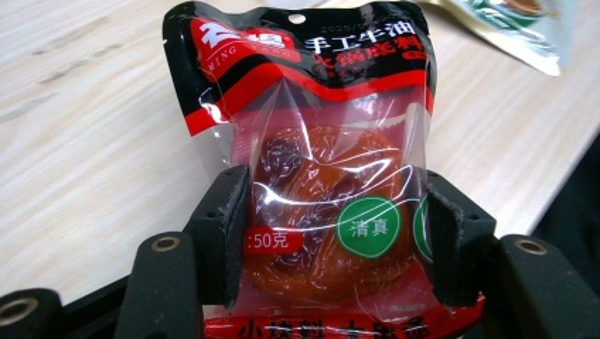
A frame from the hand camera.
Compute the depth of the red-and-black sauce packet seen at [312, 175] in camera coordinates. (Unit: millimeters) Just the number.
83
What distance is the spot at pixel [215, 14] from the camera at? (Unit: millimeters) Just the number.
115
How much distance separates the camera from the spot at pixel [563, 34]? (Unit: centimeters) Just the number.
23.8
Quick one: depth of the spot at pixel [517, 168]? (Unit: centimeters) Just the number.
19.0
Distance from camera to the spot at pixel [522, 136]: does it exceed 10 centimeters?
yes
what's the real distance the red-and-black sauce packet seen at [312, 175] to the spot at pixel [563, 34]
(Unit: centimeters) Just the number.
27.7
